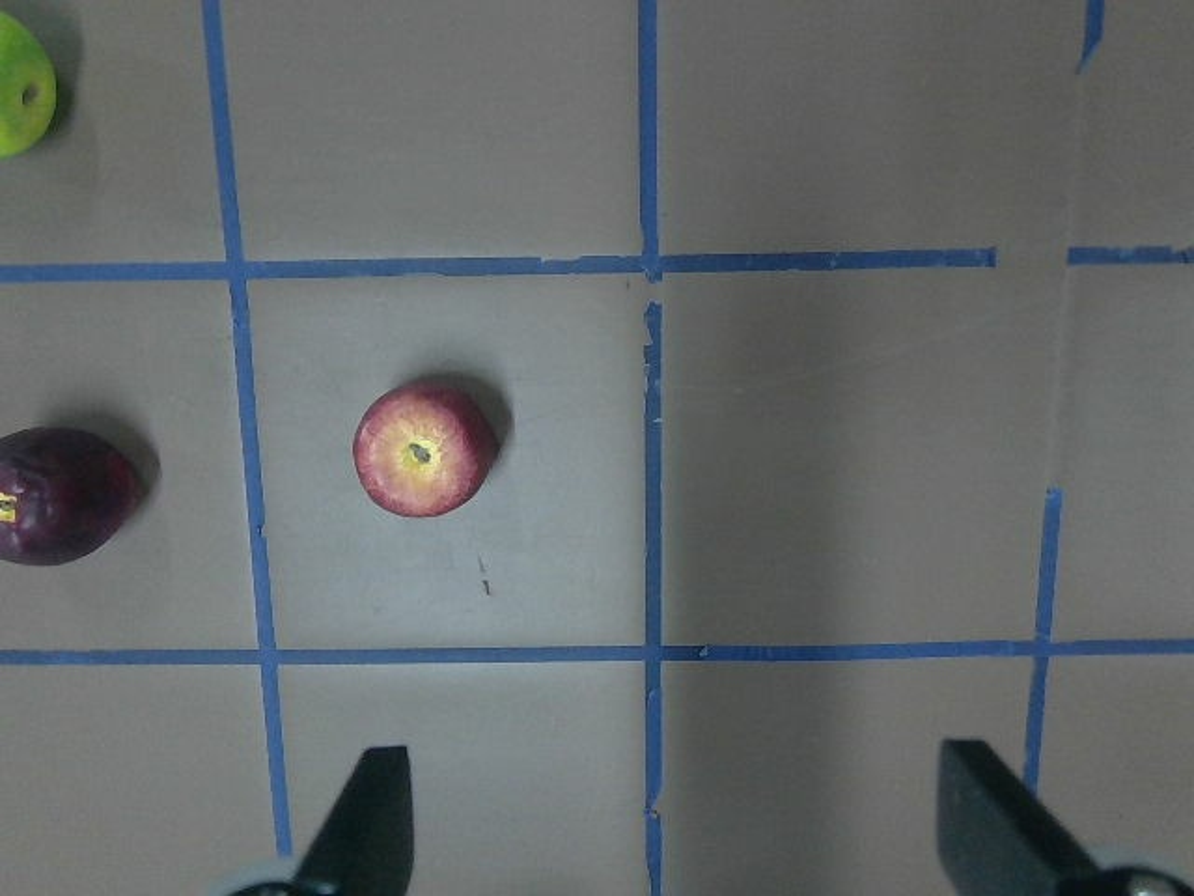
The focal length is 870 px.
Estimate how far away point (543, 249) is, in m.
0.471
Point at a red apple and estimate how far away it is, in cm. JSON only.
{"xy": [426, 450], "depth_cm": 44.7}
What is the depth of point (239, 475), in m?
0.503
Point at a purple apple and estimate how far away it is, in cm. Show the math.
Pixel: (55, 495)
Edge pixels: (74, 428), (74, 559)
Size in pixels = 559 - 428 = 131 px
Actual size ≈ 7.0 cm
Depth = focal length * actual size / size in pixels = 870 * 7.0 / 131 = 46.5 cm
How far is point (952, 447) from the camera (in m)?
0.504
